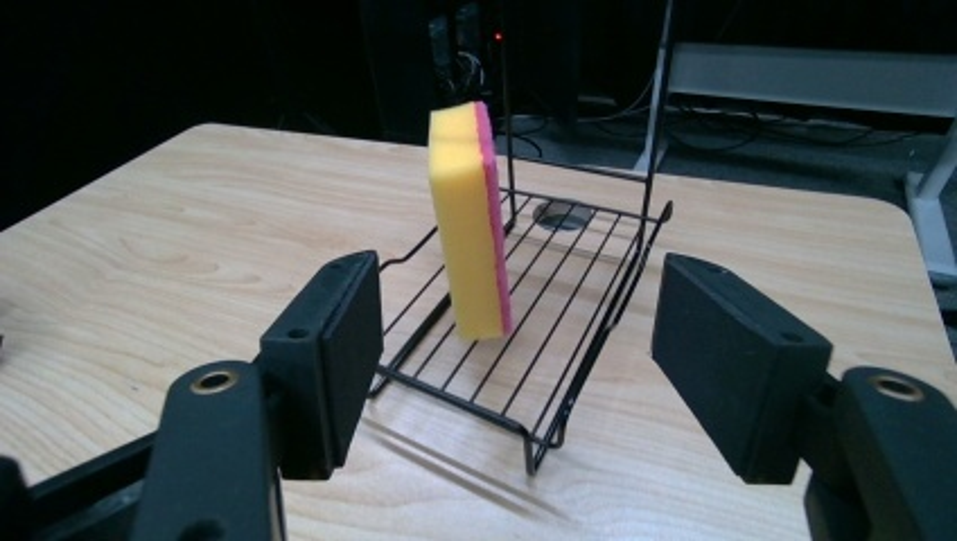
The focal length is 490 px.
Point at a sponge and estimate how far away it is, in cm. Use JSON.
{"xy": [463, 172], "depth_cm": 20.9}
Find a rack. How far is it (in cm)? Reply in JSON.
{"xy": [513, 377], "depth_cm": 29.9}
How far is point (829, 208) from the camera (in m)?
0.386
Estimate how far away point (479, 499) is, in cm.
24.4
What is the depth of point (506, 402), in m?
0.285
